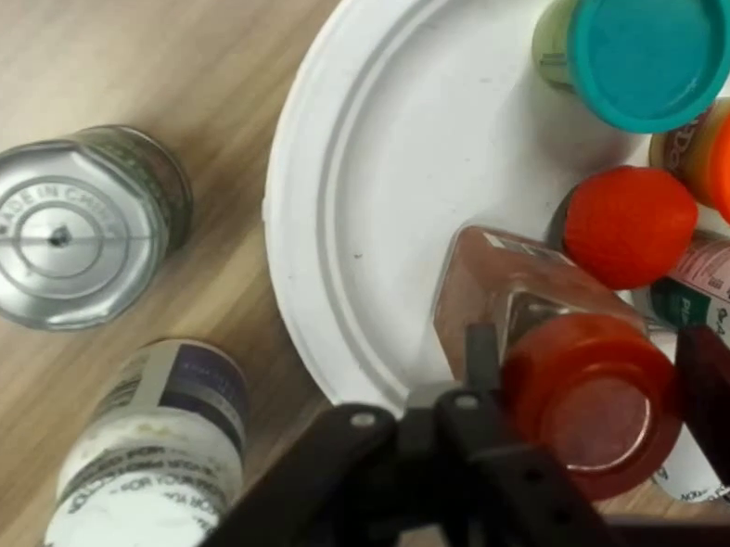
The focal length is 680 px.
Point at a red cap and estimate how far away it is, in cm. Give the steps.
Position in the image: (588, 374)
Edges: (529, 331), (662, 464)
Apparent size = sqrt((662 - 529)**2 + (464 - 331)**2) = 188 px
Real size ~ 4.4 cm
Distance from the camera = focal length * real size / apparent size = 680 * 4.4 / 188 = 15.9 cm
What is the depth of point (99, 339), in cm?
22.8
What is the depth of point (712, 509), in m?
0.319
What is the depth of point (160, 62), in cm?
21.2
